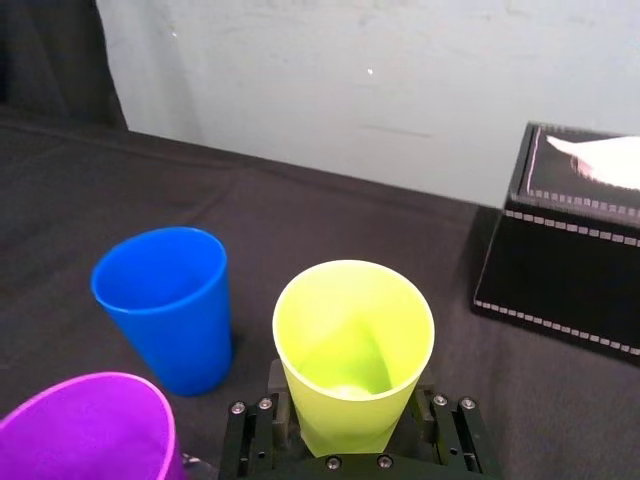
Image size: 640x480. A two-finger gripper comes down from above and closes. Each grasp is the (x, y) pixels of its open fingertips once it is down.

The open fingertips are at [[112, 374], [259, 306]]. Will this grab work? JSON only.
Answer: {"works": true}

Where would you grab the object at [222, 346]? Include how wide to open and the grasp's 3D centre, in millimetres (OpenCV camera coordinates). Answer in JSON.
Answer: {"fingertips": [[89, 336], [249, 278]], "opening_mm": 85, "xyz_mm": [-80, 32, 212]}

